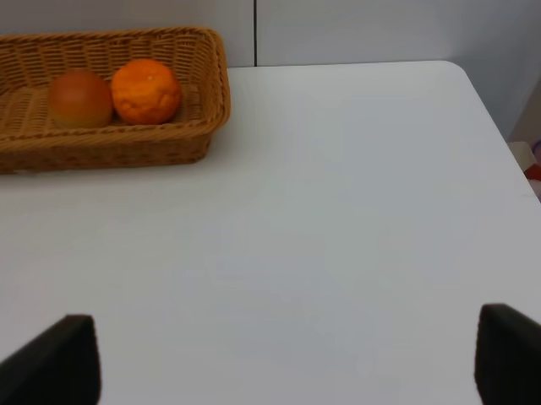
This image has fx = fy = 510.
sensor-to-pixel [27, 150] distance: 46.6 centimeters
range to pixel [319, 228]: 47.4 centimeters
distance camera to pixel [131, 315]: 41.5 centimeters
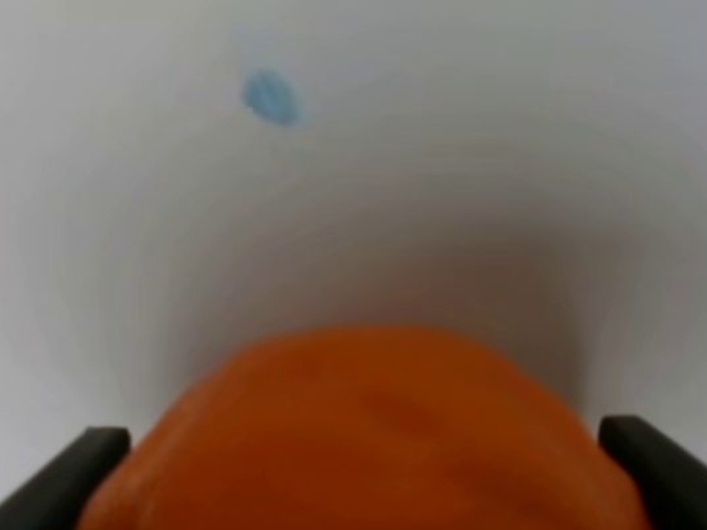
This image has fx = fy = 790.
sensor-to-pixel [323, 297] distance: 13.1 centimeters
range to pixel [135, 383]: 13.7 centimeters
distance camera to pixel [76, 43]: 11.4 centimeters
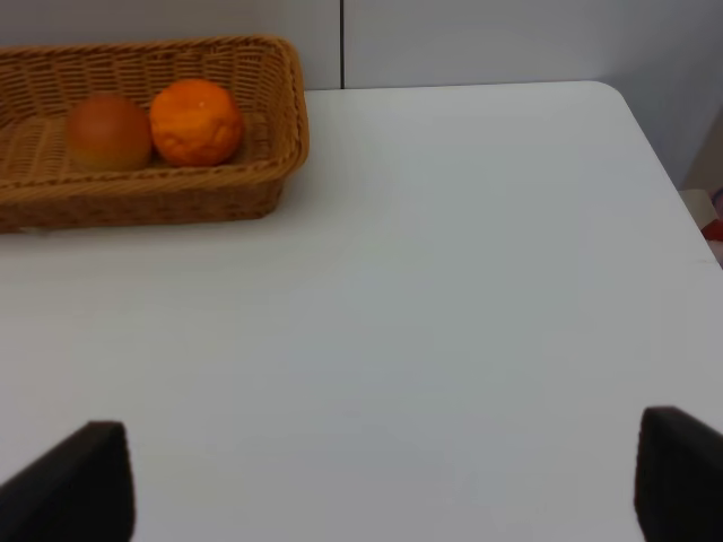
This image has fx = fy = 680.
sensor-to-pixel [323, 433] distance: 40.9 centimeters
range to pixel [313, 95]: 64.5 centimeters
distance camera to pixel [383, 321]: 46.4 centimeters
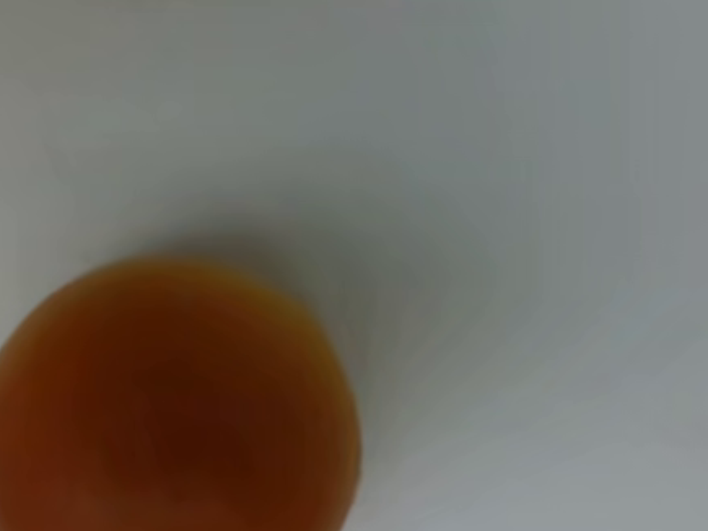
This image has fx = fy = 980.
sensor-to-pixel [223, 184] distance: 20.1 centimeters
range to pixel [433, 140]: 20.5 centimeters
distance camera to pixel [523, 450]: 21.4 centimeters
